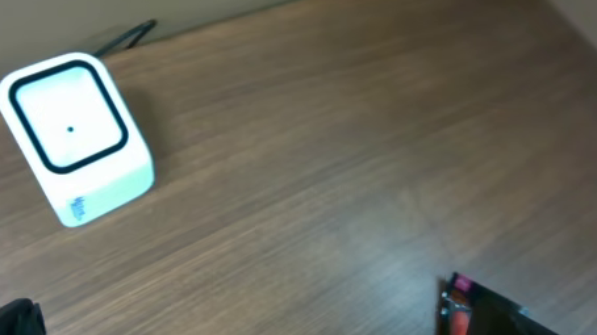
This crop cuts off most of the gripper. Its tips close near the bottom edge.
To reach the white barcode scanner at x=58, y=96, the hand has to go left.
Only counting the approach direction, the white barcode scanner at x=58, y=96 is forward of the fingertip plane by 27 centimetres.
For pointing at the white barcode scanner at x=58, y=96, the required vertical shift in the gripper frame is down.
